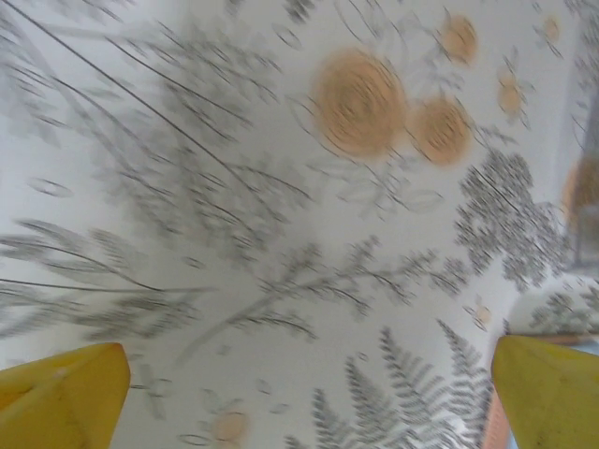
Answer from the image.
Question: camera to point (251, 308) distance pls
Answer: 13.2 cm

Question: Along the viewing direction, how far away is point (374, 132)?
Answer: 14.4 cm

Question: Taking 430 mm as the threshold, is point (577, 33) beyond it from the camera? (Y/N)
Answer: N

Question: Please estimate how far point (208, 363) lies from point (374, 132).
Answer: 10.7 cm

